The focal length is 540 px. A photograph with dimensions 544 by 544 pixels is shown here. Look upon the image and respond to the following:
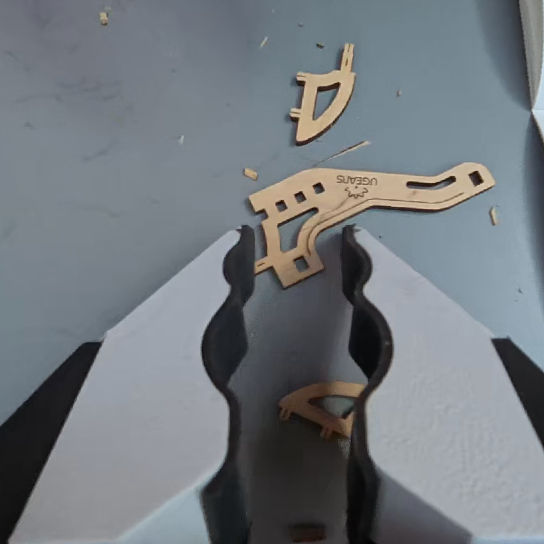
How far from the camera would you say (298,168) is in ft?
0.526

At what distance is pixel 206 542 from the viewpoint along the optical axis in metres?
0.073

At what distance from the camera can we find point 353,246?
0.122 metres

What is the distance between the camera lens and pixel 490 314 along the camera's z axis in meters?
0.148

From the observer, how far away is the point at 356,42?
0.168m

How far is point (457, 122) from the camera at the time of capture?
0.160 meters
